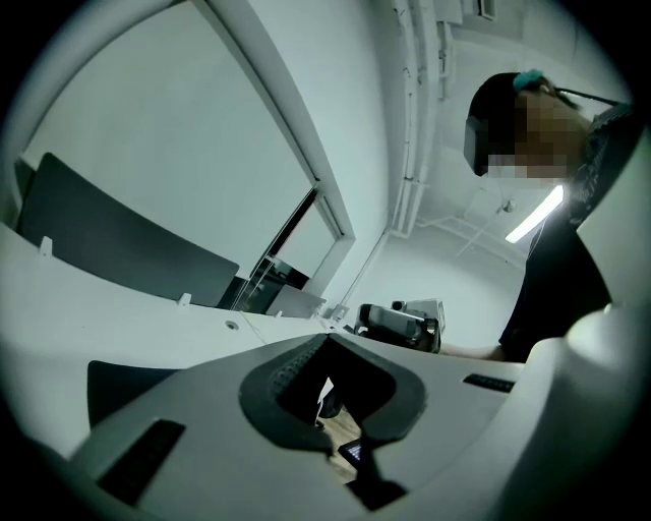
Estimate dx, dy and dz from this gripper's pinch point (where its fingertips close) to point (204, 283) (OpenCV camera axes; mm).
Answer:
(-496, 38, 418)

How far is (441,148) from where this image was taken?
146.3 centimetres

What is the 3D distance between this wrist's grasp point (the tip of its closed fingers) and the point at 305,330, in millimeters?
1135

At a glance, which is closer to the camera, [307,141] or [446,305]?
[307,141]

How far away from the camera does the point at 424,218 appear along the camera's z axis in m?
2.62

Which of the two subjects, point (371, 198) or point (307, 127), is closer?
point (307, 127)

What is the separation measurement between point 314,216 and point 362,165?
2.010ft

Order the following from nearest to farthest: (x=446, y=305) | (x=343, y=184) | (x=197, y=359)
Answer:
1. (x=197, y=359)
2. (x=343, y=184)
3. (x=446, y=305)

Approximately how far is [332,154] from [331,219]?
26.81 inches

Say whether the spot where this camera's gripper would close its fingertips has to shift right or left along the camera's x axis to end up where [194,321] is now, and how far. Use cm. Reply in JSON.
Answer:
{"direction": "left", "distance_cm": 49.5}

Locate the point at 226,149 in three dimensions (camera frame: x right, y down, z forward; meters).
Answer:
(-0.426, -0.483, 0.508)

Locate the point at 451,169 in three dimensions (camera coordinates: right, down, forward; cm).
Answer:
(181.4, -132.1, 164.9)

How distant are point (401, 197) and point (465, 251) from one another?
1749 millimetres

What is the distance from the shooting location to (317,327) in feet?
4.54

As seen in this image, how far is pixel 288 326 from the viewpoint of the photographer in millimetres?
1000

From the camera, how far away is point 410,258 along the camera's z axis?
2.61 m

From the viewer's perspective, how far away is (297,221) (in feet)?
3.82

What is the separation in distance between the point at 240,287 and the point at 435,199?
10.250 ft

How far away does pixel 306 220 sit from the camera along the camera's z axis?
1.24 metres

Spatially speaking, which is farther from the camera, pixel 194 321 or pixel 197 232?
pixel 197 232

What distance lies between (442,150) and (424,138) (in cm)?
67.3

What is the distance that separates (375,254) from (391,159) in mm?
1596

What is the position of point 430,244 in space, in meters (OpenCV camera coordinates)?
(1.995, -0.305, 2.563)

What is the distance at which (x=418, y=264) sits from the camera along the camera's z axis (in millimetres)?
2533

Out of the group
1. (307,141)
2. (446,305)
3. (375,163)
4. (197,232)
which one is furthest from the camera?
(446,305)

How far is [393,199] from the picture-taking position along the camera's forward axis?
7.256ft

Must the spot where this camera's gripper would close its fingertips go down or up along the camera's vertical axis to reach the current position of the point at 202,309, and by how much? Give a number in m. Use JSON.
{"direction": "down", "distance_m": 0.158}
